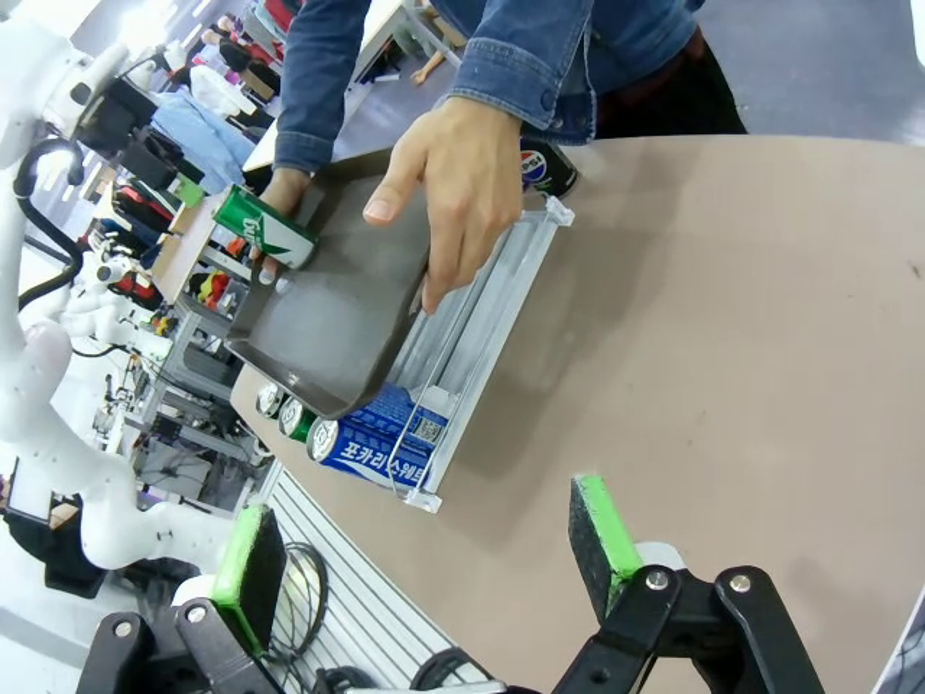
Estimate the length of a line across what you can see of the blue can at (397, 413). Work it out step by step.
Actual span ~ 4.9 cm
Edges: (389, 435), (406, 391)
Apparent span = sqrt((406 - 389)**2 + (435 - 391)**2) = 47 px
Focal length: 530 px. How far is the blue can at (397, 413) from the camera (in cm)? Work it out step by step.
Depth = focal length * actual span / apparent span = 530 * 4.9 / 47 = 55.3 cm
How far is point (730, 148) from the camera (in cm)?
48.2
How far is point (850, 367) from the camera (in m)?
0.329
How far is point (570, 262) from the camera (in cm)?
57.5
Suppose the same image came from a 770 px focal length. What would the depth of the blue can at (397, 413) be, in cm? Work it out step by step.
Depth = focal length * actual span / apparent span = 770 * 4.9 / 47 = 80.3 cm
